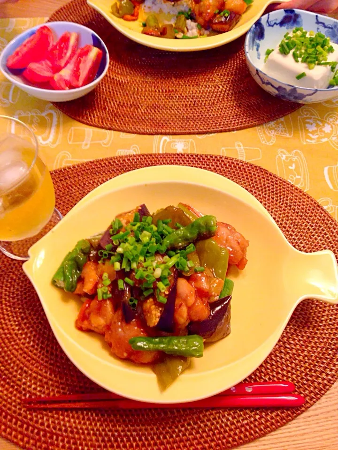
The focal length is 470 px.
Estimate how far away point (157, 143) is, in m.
0.521
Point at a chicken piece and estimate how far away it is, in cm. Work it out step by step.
Location: (123, 337)
Opposite edges: (112, 320), (148, 363)
Size in pixels = √((148 − 112)² + (363 − 320)²) = 56 px
True size ≈ 4.3 cm
Distance = focal length × true size ÷ size in pixels = 470 × 4.3 ÷ 56 = 36.1 cm
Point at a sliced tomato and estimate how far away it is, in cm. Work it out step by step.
Location: (32, 49)
Opposite edges: (9, 68), (52, 32)
Size in pixels = √((52 − 9)² + (68 − 32)²) = 56 px
True size ≈ 6.3 cm
Distance = focal length × true size ÷ size in pixels = 470 × 6.3 ÷ 56 = 52.9 cm
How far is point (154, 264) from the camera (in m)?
0.365
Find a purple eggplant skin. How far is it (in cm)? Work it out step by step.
Location: (169, 309)
Opposite edges: (164, 331), (176, 270)
Size in pixels = √((176 − 164)² + (331 − 270)²) = 62 px
True size ≈ 4.7 cm
Distance = focal length × true size ÷ size in pixels = 470 × 4.7 ÷ 62 = 35.6 cm
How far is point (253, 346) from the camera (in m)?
0.363
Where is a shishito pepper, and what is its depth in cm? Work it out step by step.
Location: (170, 344)
Opposite edges: (129, 342), (203, 347)
Size in pixels = √((203 − 129)² + (347 − 342)²) = 74 px
True size ≈ 5.5 cm
Distance = focal length × true size ÷ size in pixels = 470 × 5.5 ÷ 74 = 34.9 cm
